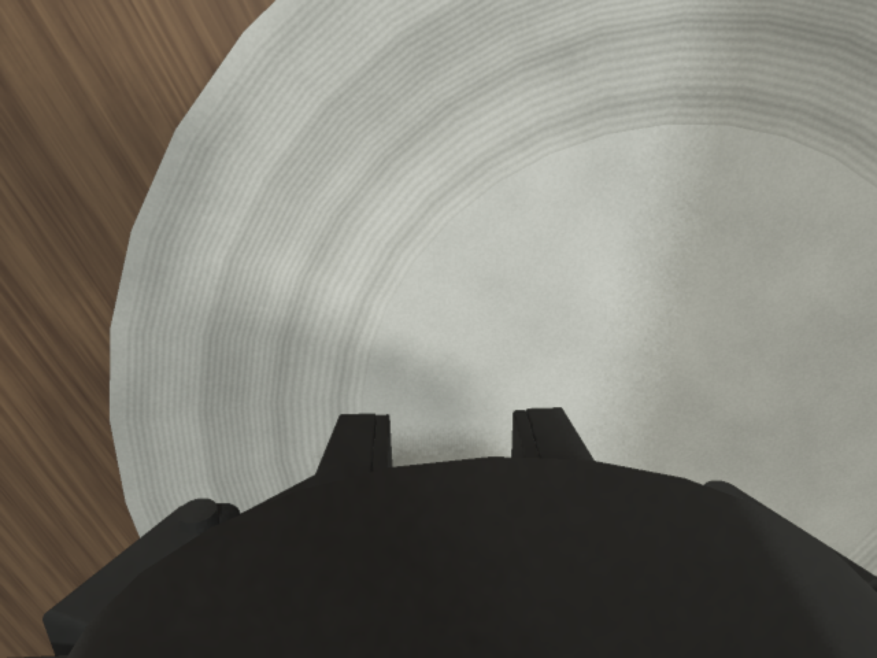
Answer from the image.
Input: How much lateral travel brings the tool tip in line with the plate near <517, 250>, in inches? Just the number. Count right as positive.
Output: +0.7
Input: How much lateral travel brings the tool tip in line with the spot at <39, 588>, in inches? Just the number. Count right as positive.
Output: -4.8
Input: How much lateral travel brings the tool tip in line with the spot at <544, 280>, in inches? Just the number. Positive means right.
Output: +1.0
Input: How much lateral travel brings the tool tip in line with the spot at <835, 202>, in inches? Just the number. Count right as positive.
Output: +3.6
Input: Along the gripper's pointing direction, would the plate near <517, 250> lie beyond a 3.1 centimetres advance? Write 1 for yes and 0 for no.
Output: 1
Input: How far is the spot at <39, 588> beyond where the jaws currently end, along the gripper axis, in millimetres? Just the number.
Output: 67
